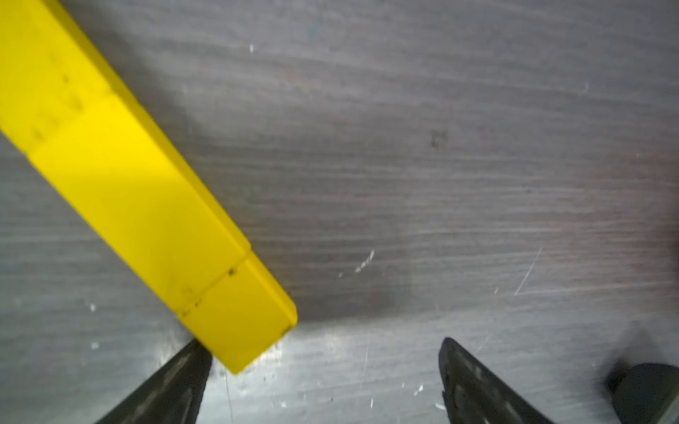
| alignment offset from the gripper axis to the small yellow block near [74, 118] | left 7.2 centimetres, then up 8.0 centimetres |
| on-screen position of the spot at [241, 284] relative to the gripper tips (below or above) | above |
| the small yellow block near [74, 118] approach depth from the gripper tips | 0.8 centimetres |
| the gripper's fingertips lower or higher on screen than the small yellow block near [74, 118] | lower |
